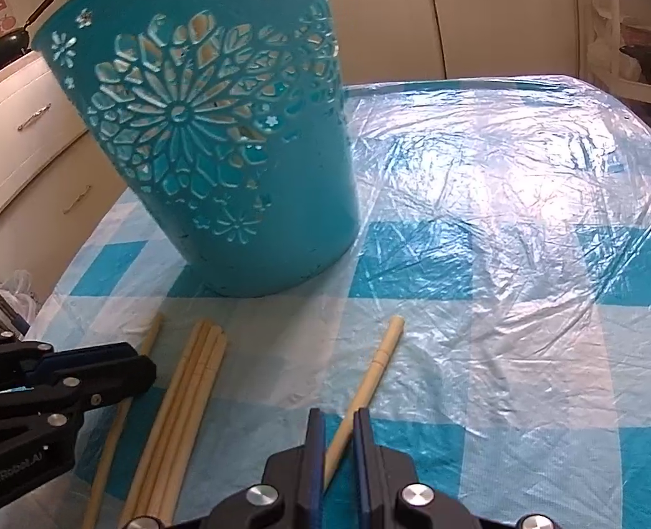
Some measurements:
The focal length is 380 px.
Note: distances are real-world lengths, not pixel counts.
[request] How far apart, point to point, are the spot at column 58, row 457 and the spot at column 477, row 231?
[reply] 7.9 in.
[request] Does the spot at column 525, row 234 appear closer to the camera than the spot at column 483, row 115 in this picture?
[reply] Yes.
[request] How far away does the spot at column 36, row 177 sit from the point where this was shot?
[reply] 35.6 in.
[request] How far does the spot at column 525, row 234 sit from the spot at column 287, row 315?
[reply] 4.8 in.
